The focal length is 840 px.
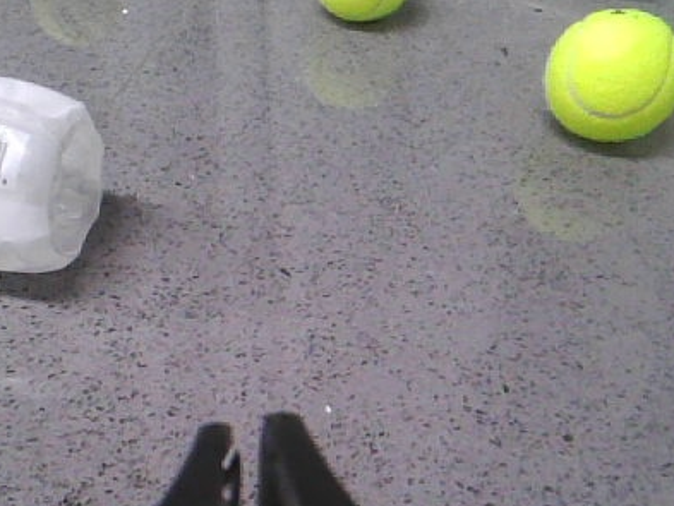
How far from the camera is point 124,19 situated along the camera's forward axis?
1.773 feet

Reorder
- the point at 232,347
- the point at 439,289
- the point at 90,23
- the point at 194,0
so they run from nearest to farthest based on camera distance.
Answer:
the point at 232,347
the point at 439,289
the point at 90,23
the point at 194,0

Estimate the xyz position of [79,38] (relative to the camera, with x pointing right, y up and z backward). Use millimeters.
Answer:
(-161, 134, -514)

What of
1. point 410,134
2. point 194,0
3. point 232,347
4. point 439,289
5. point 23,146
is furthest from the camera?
point 194,0

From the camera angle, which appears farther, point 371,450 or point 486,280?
point 486,280

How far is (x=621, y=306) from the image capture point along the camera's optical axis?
36.0cm

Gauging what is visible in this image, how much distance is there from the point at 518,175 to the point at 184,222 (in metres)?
0.170

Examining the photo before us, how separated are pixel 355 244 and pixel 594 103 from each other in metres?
0.151

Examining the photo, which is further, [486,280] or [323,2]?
[323,2]

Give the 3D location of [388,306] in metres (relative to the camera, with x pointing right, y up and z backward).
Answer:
(0.021, -0.022, -0.346)

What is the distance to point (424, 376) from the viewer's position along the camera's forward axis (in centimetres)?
31.8

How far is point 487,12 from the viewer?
1.919 ft

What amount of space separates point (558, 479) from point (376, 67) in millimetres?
297

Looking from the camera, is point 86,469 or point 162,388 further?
point 162,388

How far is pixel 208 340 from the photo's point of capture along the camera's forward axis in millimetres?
322

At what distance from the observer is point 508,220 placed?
400 millimetres

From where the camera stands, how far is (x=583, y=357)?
0.333 m

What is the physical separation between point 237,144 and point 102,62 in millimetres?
121

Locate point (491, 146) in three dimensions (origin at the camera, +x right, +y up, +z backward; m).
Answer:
(0.080, 0.056, -0.451)

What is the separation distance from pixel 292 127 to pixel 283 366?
174 millimetres

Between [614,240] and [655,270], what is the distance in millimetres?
23

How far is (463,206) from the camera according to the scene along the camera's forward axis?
15.97 inches

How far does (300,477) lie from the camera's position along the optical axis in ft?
0.309
